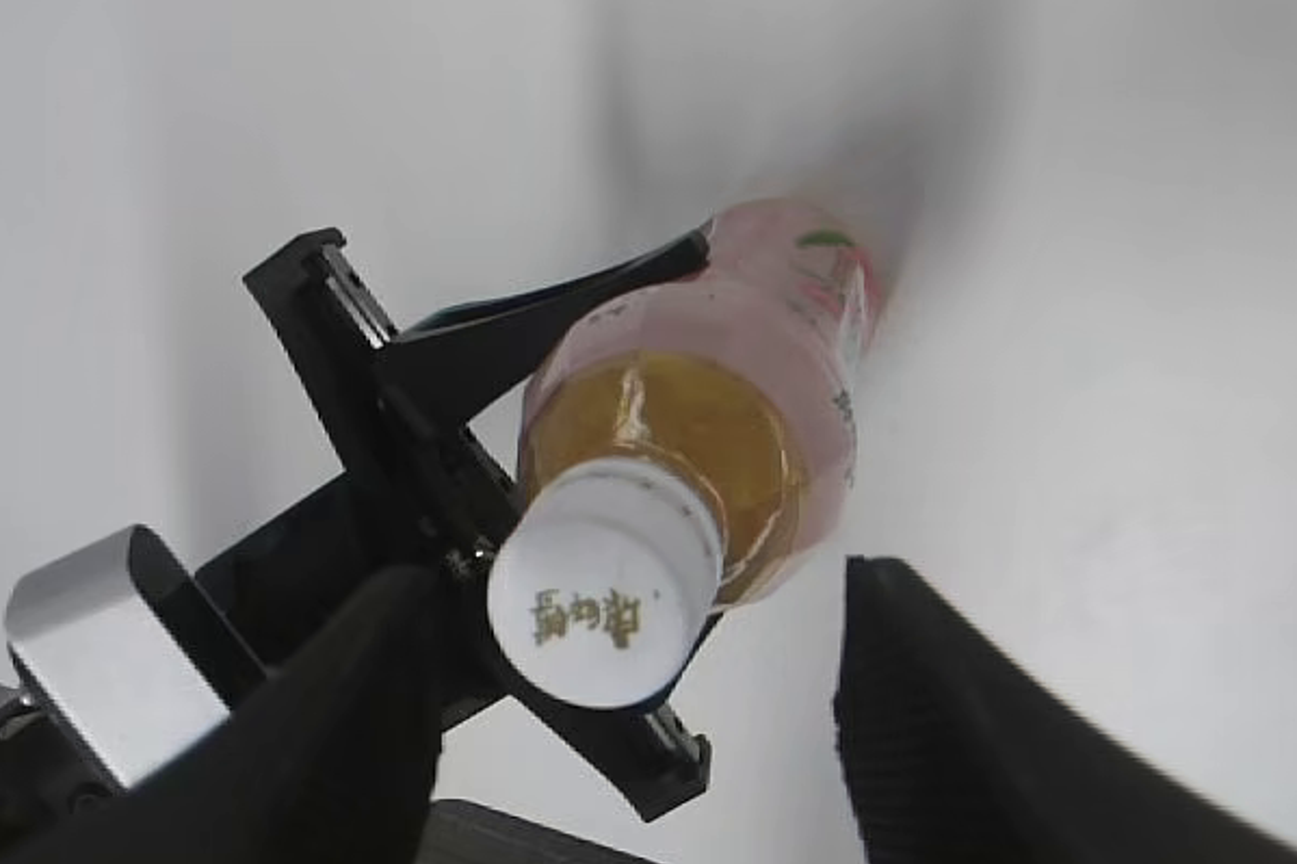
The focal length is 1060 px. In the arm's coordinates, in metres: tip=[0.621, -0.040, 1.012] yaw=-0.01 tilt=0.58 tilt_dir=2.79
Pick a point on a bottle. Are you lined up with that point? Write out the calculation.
Bottle: pixel (687, 449)
Spot straight below the gripper: (1037, 340)
Offset right in the picture ~ -0.020 m
Offset up in the picture ~ 0.007 m, after correcting for the viewing angle (in raw pixels, the point is below the landing spot)
Picture right, in the arm's axes = (cos(yaw), sin(yaw)) = (cos(-0.01), sin(-0.01)) = (1.000, -0.010)
Picture up, in the arm's axes = (-sin(yaw), cos(yaw)) = (0.010, 1.000)
Move = offset right * picture right + offset up * picture up = -0.020 * (1.000, -0.010) + 0.007 * (0.010, 1.000) = (-0.020, 0.007) m
New position = tip + move = (0.621, -0.040) + (-0.020, 0.007) = (0.601, -0.033) m
Distance to move = sqrt((-0.020)**2 + 0.007**2) = 0.021 m
Lined up (within 0.02 m)? 0.021 >= 0.02, so no
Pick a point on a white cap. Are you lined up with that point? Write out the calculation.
White cap: pixel (607, 574)
Spot straight below the gripper: (1037, 340)
Offset right in the picture ~ -0.016 m
Offset up in the picture ~ -0.002 m
Picture right, in the arm's axes = (cos(yaw), sin(yaw)) = (cos(-0.01), sin(-0.01)) = (1.000, -0.010)
Picture up, in the arm's axes = (-sin(yaw), cos(yaw)) = (0.010, 1.000)
Move = offset right * picture right + offset up * picture up = -0.016 * (1.000, -0.010) + (-0.002) * (0.010, 1.000) = (-0.016, -0.002) m
New position = tip + move = (0.621, -0.040) + (-0.016, -0.002) = (0.605, -0.042) m
Distance to move = sqrt((-0.016)**2 + (-0.002)**2) = 0.016 m
Lined up (within 0.02 m)? 0.016 < 0.02, so yes
